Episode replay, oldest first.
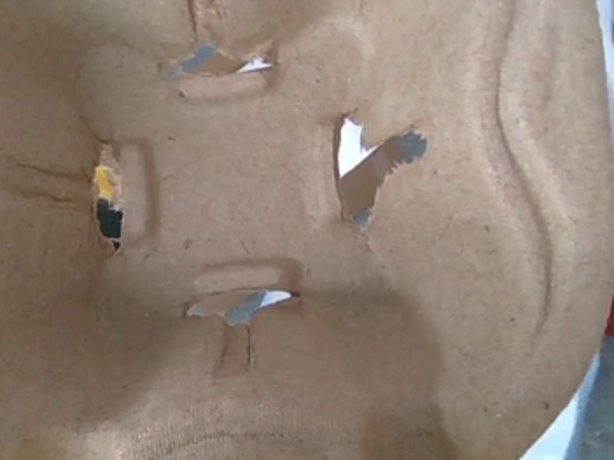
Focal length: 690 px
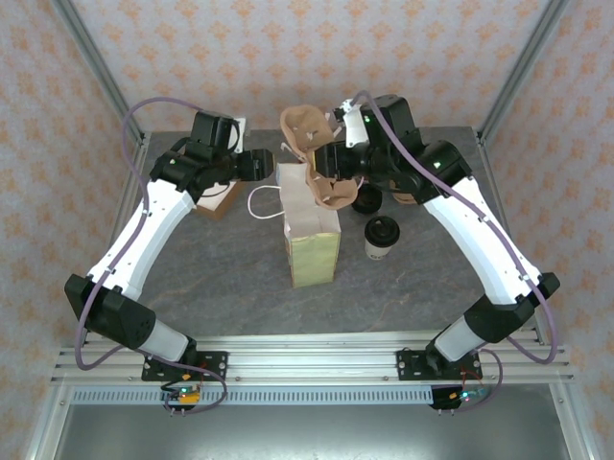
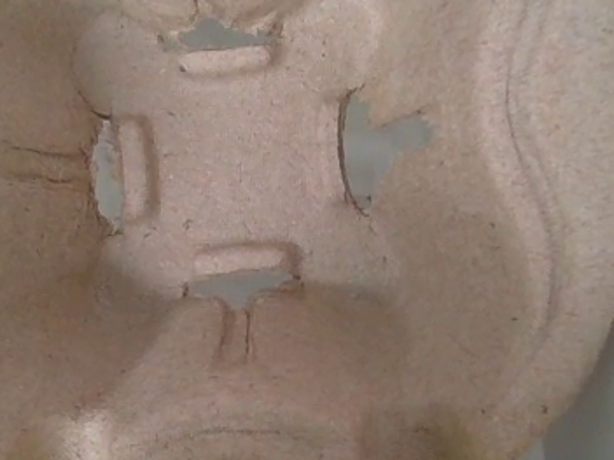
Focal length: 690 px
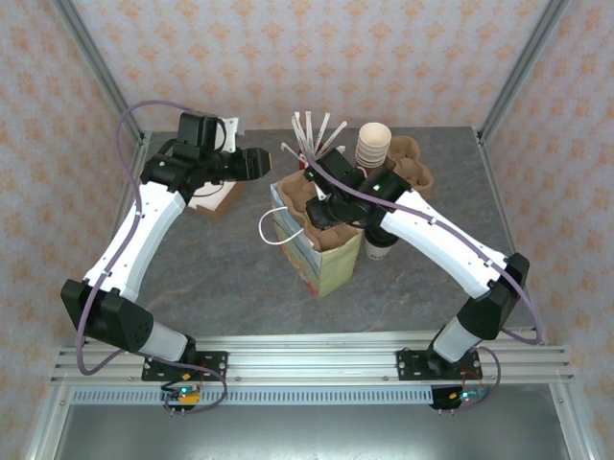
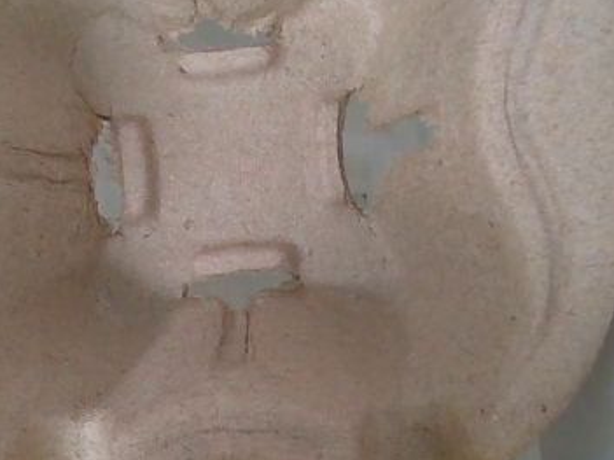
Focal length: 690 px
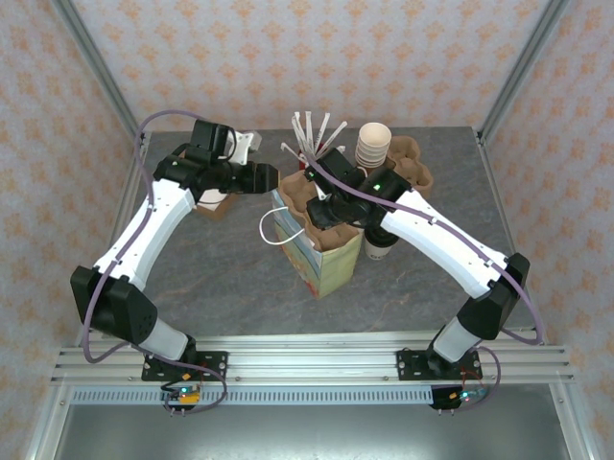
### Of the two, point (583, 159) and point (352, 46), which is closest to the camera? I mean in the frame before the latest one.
That would be point (583, 159).

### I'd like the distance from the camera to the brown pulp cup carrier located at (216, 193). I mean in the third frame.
The camera is 0.119m from the brown pulp cup carrier located at (216, 193).

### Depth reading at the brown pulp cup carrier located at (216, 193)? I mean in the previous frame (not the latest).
0.119m.

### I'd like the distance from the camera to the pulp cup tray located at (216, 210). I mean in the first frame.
Estimated at 0.124m.

